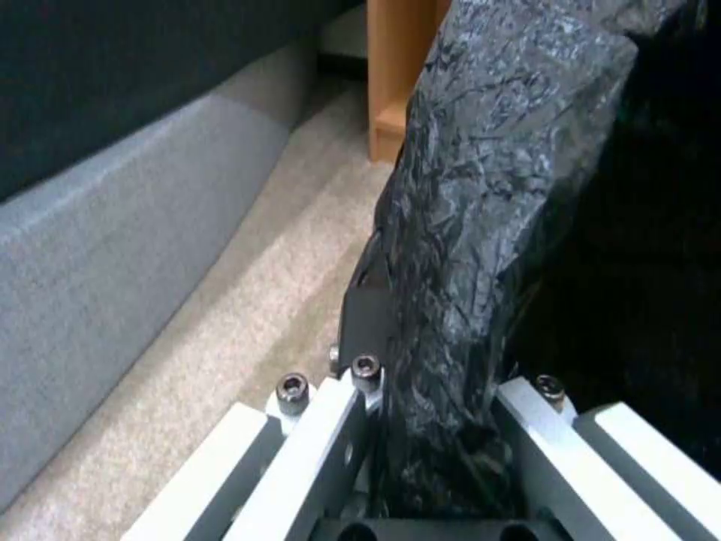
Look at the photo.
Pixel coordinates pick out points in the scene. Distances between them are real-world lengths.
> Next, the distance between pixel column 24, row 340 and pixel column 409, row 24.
Approx. 69.6 cm
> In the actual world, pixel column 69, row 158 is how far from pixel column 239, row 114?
Approx. 26.5 cm
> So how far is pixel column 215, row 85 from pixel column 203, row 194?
Approx. 11.4 cm
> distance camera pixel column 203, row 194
Approx. 51.7 cm
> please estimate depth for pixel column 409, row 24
Approx. 72.2 cm
